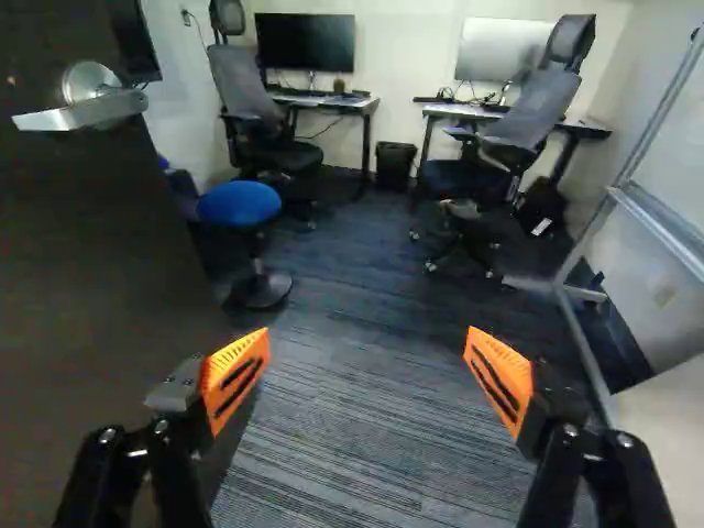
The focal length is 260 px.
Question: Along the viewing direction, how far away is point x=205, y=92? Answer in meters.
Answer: About 1.97 m

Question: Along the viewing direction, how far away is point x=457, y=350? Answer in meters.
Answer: About 1.22 m

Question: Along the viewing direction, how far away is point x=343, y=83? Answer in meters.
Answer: About 2.29 m

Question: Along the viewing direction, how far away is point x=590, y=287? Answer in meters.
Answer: About 1.54 m

